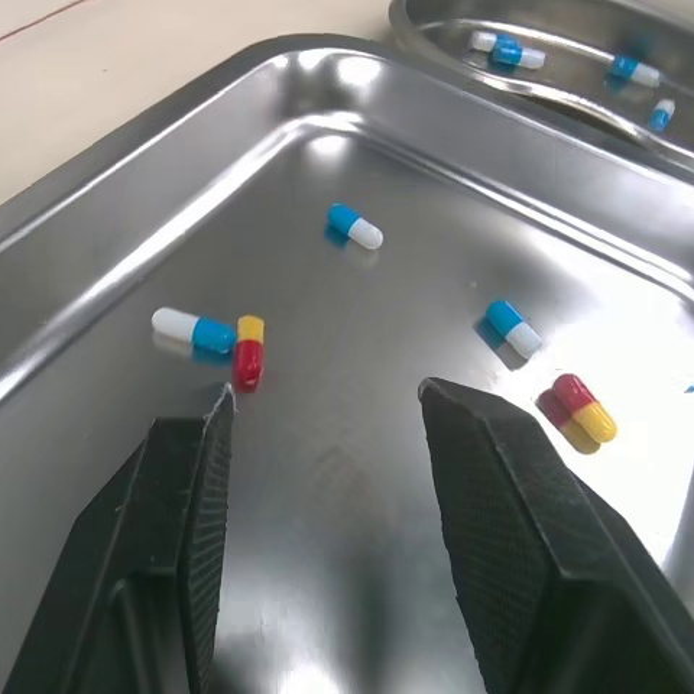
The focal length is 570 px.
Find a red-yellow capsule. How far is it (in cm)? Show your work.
Pixel: (246, 352)
Endpoints: (246, 393), (250, 316)
Apparent size = sqrt((250 - 246)**2 + (393 - 316)**2) = 77 px
True size ~ 2.1 cm
Depth = focal length * true size / apparent size = 570 * 2.1 / 77 = 15.5 cm
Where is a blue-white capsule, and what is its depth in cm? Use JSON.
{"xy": [194, 330], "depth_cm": 15.0}
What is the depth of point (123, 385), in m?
0.14
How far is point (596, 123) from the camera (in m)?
0.22
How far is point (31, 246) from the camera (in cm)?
14.4
